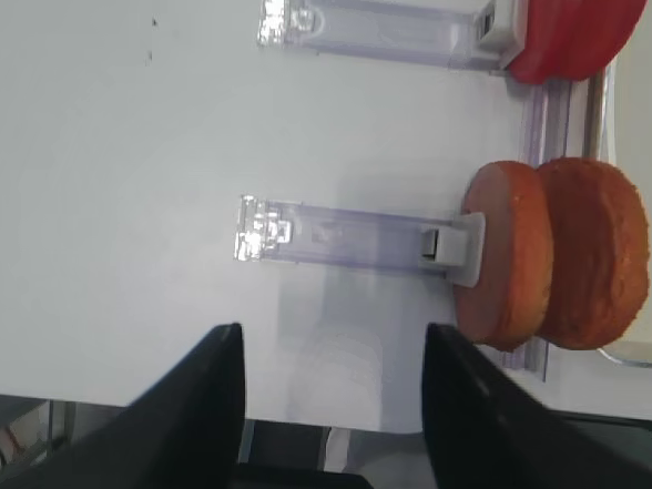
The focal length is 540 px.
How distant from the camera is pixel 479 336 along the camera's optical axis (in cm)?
25.8

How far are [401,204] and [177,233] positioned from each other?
0.132 meters

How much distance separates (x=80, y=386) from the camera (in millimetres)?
317

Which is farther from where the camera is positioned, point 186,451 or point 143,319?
point 143,319

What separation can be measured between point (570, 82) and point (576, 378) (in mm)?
177

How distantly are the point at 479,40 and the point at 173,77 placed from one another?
17.8 cm

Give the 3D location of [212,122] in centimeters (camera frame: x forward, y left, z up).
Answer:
(31.6, 6.7, 7.2)

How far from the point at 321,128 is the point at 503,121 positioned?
110 millimetres

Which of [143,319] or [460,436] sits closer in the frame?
[460,436]

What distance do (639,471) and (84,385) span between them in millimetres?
310

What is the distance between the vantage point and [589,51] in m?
0.266

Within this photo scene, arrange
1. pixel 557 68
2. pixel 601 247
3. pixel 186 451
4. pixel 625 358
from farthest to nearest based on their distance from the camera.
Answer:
pixel 625 358
pixel 557 68
pixel 601 247
pixel 186 451

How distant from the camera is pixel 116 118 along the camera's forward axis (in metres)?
0.315

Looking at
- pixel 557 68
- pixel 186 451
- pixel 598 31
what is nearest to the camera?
pixel 186 451

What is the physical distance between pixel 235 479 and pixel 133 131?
0.208 metres

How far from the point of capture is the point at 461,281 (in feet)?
0.924

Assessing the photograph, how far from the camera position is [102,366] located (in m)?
0.317

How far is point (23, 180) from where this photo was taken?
12.36 inches

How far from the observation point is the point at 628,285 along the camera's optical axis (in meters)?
0.226

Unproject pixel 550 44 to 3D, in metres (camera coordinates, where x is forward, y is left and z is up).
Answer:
(0.261, -0.109, 0.097)

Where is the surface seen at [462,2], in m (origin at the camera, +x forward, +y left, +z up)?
(0.323, -0.083, 0.146)

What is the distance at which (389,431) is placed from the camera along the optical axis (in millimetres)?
329

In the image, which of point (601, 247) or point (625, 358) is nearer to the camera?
point (601, 247)
